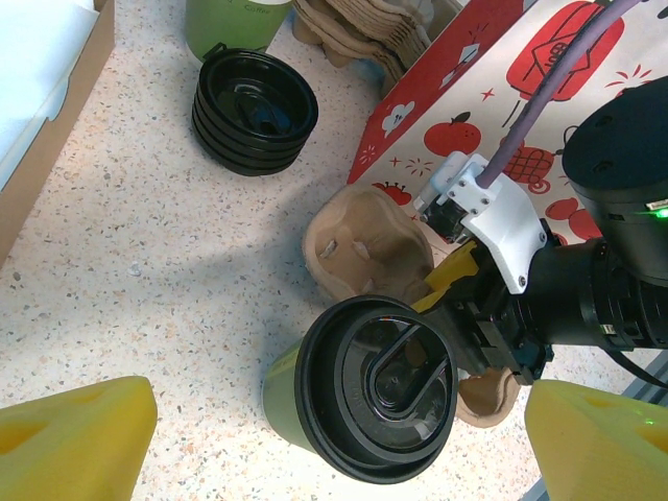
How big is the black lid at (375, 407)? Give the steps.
Real size ≈ 8.5 cm
Endpoints: (375, 296), (375, 482)
Size in the image = 482 − 296 = 186 px
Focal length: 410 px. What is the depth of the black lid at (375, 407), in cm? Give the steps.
Depth = focal length × real size / size in the image = 410 × 8.5 / 186 = 18.7 cm
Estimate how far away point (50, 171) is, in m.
0.267
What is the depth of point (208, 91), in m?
0.279
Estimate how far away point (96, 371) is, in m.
0.240
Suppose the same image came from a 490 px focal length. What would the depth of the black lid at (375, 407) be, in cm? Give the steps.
Depth = focal length × real size / size in the image = 490 × 8.5 / 186 = 22.4 cm
